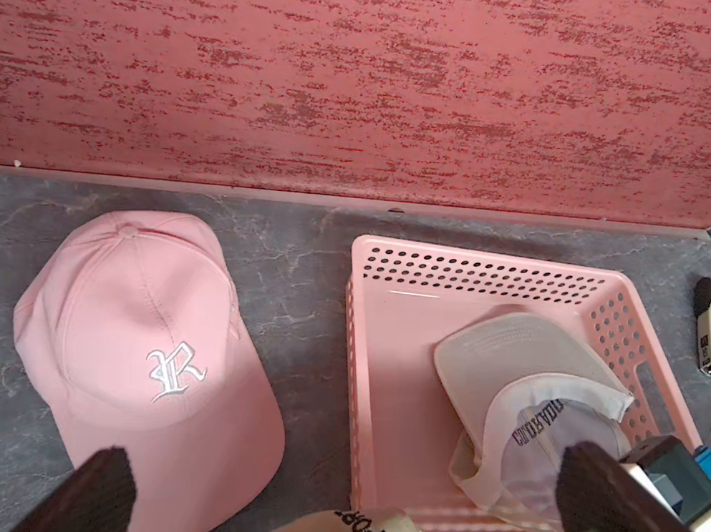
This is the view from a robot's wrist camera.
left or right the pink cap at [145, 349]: Left
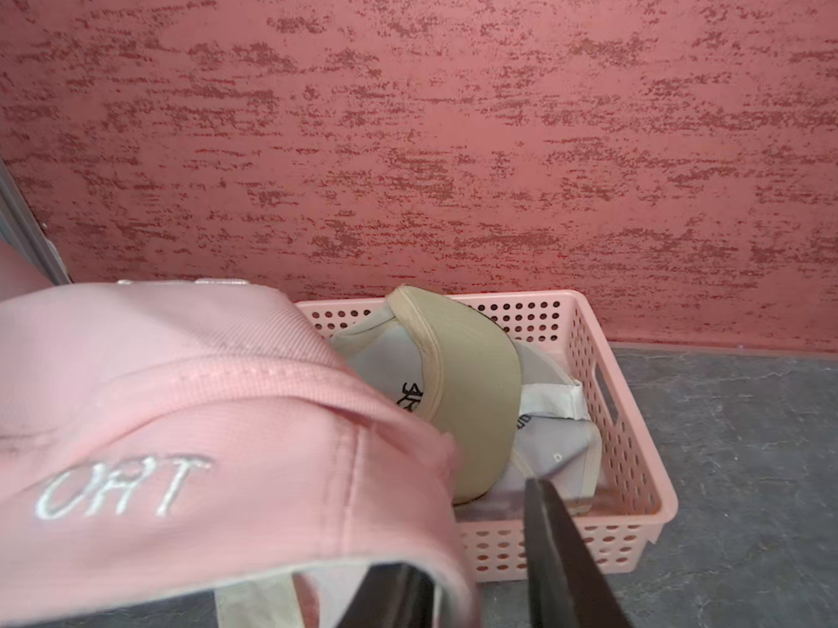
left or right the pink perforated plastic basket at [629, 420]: Right
